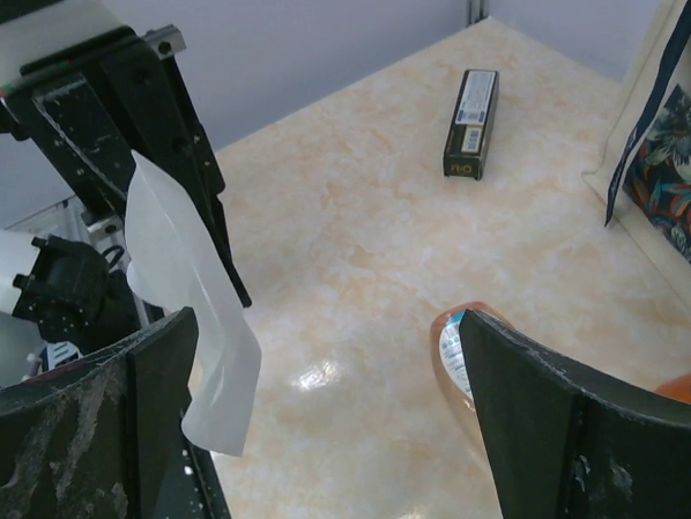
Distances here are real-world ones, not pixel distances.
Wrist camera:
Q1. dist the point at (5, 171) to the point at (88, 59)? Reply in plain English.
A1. ~61.7 cm

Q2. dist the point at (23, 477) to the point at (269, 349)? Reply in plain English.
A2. ~44.2 cm

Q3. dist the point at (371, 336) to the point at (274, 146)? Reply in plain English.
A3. ~36.8 cm

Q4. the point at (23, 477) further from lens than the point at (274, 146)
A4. No

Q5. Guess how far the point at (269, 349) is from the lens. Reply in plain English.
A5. 50.1 cm, roughly.

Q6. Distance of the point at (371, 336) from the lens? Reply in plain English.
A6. 48.8 cm from the camera.

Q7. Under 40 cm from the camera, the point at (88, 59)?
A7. Yes

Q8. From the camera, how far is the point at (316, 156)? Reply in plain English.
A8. The depth is 67.4 cm.

